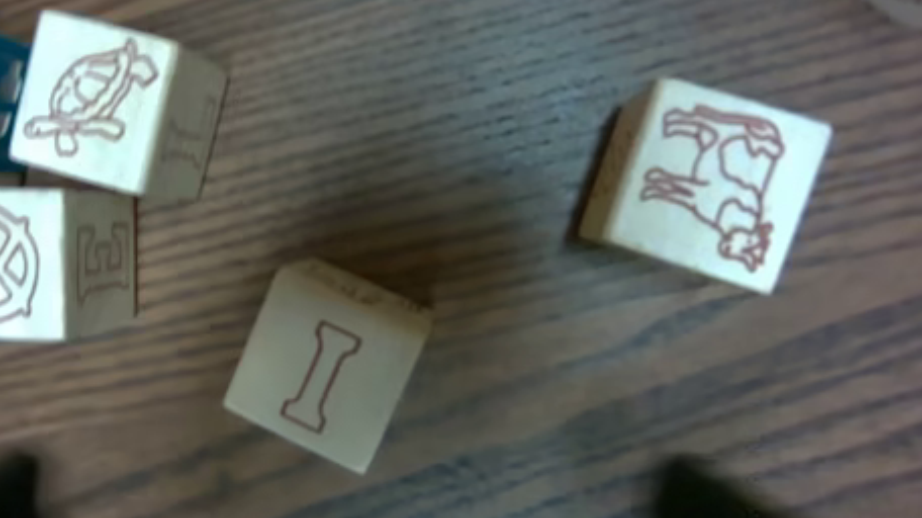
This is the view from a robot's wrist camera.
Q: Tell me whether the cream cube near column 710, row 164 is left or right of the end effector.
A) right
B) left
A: A)
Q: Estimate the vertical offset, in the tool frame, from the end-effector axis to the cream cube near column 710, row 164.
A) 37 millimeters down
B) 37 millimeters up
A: B)
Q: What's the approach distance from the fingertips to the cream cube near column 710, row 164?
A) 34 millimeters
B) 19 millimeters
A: A)
